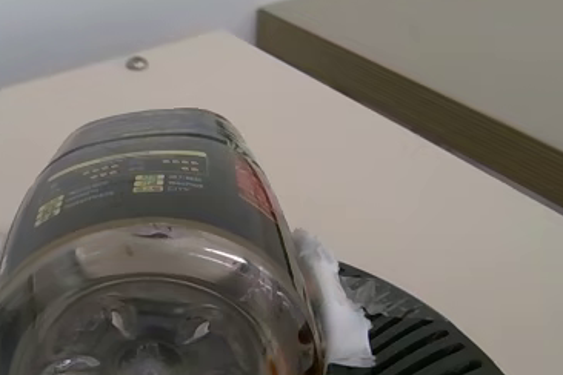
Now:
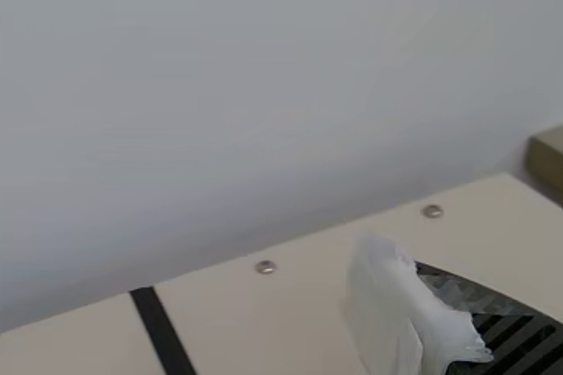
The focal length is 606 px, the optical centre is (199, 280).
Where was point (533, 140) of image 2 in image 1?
[261, 12]
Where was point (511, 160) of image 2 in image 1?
[243, 35]
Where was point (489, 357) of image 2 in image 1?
on the gripper
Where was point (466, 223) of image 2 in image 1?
[174, 74]
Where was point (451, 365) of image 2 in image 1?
on the gripper
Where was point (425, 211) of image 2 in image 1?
[129, 63]
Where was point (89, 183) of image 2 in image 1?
out of view
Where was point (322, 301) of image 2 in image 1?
out of view
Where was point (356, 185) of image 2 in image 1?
[61, 49]
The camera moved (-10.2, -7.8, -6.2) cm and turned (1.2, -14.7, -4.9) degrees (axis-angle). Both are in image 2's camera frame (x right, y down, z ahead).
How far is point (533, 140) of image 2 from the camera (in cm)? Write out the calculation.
Match in image 1: (261, 12)
Lens distortion: small
Without the rotation = (261, 12) rotated by (-1.2, 14.7, 4.9) degrees = (449, 23)
Shift in y = 23 - 140 = -117 px
Pixels from centre = 23 - 280 = -257 px
Depth = (focal length * move down - pixels from centre * move ahead) / shift = (606 * (-7.8) - (-257) * (-6.2)) / (-117) = (-4726.8 - 1593.4) / (-117) = -6320.2 / (-117) = 54.0 cm
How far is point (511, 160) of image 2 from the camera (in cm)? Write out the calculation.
Match in image 1: (243, 35)
Lens distortion: small
Without the rotation = (243, 35) rotated by (-1.2, 14.7, 4.9) degrees = (427, 48)
Shift in y = 48 - 160 = -112 px
Pixels from centre = 48 - 280 = -232 px
Depth = (focal length * move down - pixels from centre * move ahead) / shift = (606 * (-7.8) - (-232) * (-6.2)) / (-112) = (-4726.8 - 1438.4) / (-112) = -6165.2 / (-112) = 55.0 cm
